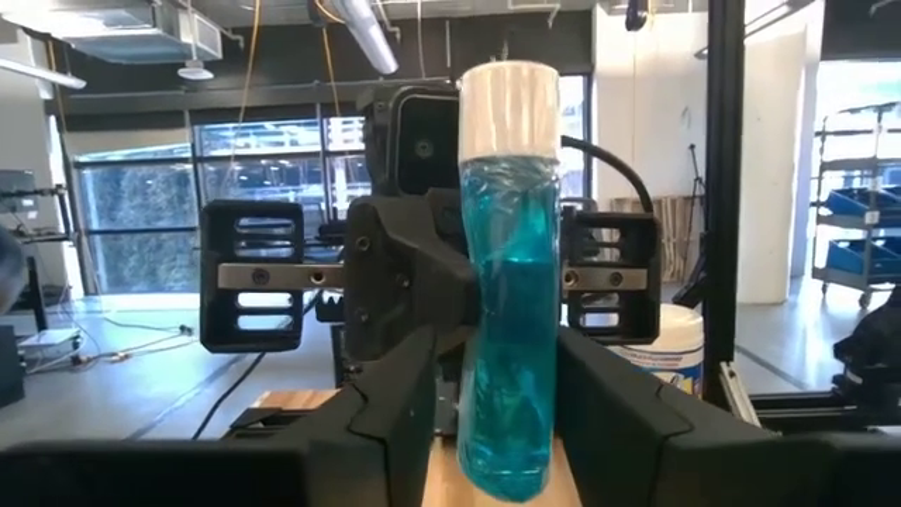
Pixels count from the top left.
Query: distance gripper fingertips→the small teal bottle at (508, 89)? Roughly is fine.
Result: 6 centimeters
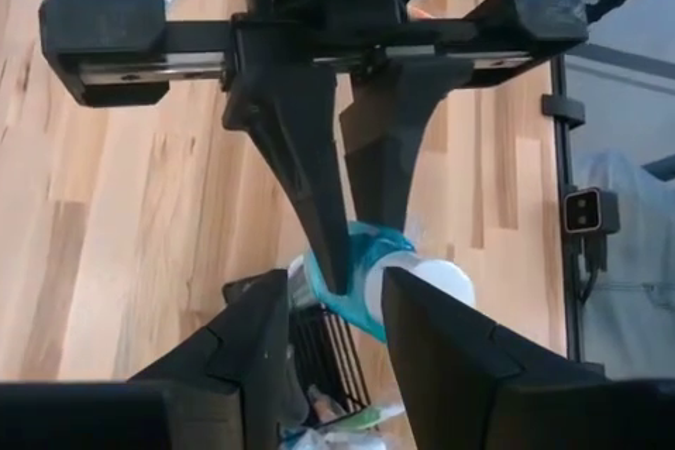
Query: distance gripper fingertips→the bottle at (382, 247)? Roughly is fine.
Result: 3 centimeters
